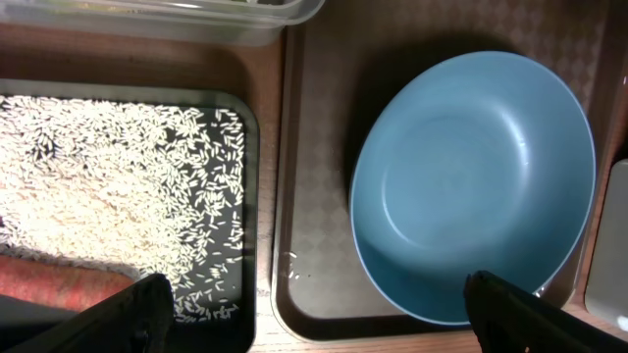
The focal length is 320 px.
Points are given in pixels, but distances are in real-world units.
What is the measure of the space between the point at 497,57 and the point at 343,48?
0.106 meters

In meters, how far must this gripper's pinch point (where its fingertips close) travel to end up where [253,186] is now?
0.155

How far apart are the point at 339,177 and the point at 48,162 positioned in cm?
20.1

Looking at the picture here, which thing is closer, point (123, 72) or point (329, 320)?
point (123, 72)

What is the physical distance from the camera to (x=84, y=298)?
205mm

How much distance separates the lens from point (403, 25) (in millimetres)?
246

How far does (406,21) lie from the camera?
0.806 feet

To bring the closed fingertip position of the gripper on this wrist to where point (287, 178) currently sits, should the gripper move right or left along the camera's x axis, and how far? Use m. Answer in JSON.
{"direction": "left", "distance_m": 0.022}

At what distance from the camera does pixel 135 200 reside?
0.224 meters

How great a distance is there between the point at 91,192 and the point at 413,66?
10.02 inches

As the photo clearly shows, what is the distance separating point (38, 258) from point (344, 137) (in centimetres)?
23.2

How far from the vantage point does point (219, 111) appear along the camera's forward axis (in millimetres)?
226

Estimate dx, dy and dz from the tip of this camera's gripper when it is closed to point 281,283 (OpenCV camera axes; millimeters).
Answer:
(-28, 53, 163)

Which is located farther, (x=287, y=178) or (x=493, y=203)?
(x=493, y=203)

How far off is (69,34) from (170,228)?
0.142 meters

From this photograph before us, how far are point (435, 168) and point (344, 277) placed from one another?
120 millimetres

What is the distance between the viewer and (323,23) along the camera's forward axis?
233 millimetres

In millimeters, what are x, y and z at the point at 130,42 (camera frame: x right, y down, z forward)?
(-124, -89, 209)

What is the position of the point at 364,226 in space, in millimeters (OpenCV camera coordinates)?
(37, 38, 247)

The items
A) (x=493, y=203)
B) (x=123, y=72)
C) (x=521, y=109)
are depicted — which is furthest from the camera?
(x=493, y=203)

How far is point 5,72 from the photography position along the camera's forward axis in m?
0.198

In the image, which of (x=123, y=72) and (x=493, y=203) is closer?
(x=123, y=72)

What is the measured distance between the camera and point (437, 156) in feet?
0.880

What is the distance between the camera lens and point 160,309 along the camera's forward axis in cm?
8.9

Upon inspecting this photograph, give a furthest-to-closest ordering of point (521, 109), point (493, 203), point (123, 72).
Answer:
point (493, 203) → point (521, 109) → point (123, 72)

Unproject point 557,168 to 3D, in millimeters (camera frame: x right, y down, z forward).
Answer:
(199, -7, 260)

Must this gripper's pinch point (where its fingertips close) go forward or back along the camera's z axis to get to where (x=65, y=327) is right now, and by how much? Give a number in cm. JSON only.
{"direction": "back", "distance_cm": 3.3}
